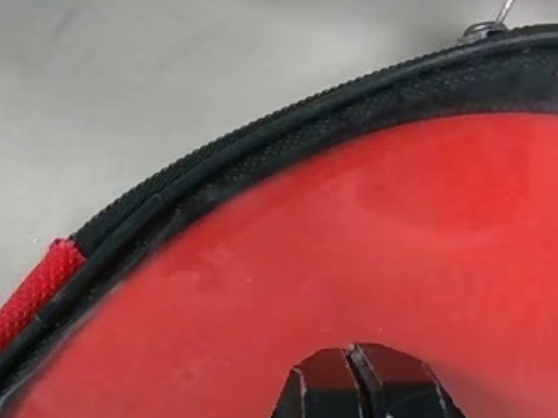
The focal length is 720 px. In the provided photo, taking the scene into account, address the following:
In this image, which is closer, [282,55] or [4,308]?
[4,308]

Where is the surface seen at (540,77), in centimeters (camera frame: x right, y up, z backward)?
(4.6, 2.3, -12.9)

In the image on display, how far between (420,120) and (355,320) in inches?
1.52

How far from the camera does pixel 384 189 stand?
0.388ft

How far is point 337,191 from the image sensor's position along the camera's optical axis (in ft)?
0.387

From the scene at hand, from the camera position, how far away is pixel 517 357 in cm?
10.4

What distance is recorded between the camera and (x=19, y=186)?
137 mm

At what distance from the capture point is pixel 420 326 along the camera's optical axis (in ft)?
0.350

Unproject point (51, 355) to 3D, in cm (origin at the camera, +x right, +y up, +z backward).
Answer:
(-3.3, -2.1, -10.1)

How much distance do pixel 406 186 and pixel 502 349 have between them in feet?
0.100

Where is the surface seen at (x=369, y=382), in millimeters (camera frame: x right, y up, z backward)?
(10, -20, -81)

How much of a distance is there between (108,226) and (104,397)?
2.7cm

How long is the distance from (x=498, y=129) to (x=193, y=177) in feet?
0.172

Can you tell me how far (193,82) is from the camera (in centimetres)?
14.8

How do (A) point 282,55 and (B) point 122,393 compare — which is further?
(A) point 282,55

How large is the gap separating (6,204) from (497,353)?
92mm

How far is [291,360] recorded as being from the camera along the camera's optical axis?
0.102 metres

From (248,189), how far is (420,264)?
30mm

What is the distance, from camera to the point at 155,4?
0.160 meters

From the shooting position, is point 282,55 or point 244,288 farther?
point 282,55

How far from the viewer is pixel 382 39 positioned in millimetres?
150
